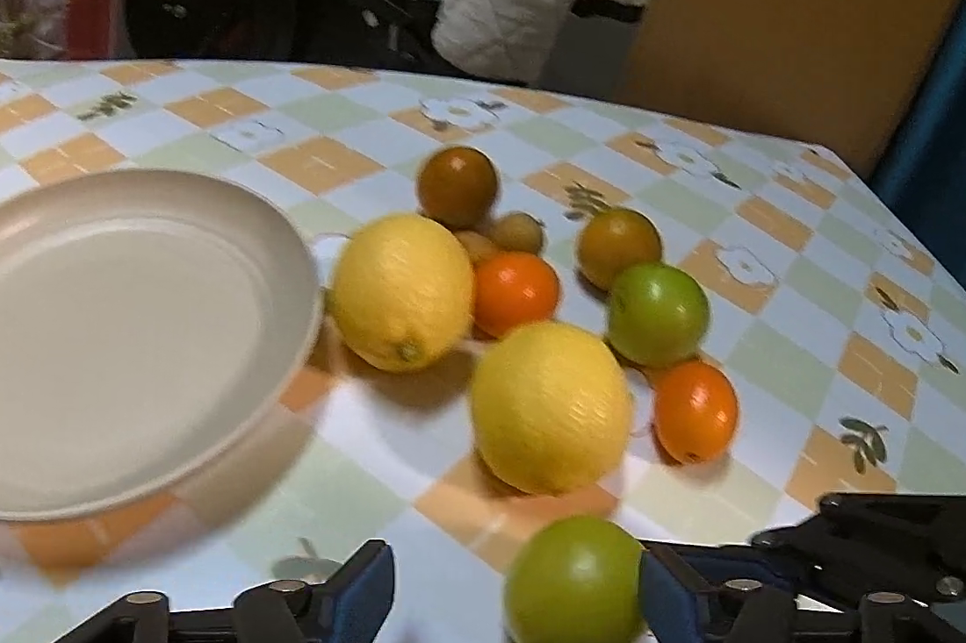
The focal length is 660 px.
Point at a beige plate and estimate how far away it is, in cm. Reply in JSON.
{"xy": [101, 332], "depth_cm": 22.7}
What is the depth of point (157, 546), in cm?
18.6
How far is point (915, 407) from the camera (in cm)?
33.8
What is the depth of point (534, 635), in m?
0.172
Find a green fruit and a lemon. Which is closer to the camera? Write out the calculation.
Green fruit: at (658, 309), depth: about 27.4 cm
Lemon: at (404, 276), depth: about 22.9 cm
Comparison: 22.9 < 27.4
Closer: lemon
